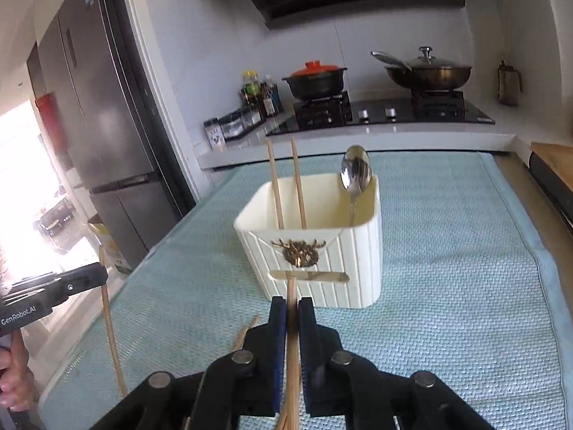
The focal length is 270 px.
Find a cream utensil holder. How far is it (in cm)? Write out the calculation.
Location: (317, 258)
Endpoints: (240, 241), (380, 241)
Size in pixels = 380 - 240 = 140 px
Actual size ≈ 15.4 cm
Distance = focal length * actual size / size in pixels = 270 * 15.4 / 140 = 29.7 cm
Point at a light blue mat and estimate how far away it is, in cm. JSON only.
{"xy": [448, 280], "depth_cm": 30.9}
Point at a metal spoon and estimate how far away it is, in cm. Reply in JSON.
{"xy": [356, 175], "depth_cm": 32.7}
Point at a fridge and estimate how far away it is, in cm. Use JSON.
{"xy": [89, 105], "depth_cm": 87.3}
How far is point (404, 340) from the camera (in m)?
0.264
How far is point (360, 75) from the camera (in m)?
1.055
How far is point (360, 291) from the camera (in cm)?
29.9
